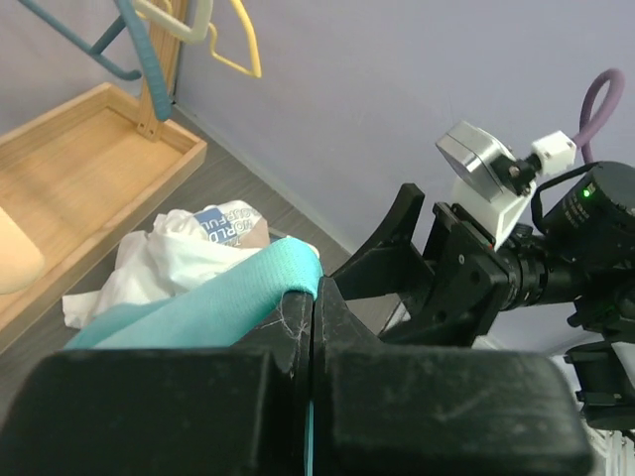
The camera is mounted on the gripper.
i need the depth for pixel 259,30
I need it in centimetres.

73.0cm

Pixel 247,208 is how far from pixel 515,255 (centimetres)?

32.6cm

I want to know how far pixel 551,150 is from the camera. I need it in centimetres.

20.9cm

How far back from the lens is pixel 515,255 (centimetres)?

27.1cm

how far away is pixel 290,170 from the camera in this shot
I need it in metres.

0.874m

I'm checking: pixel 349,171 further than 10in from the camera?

yes

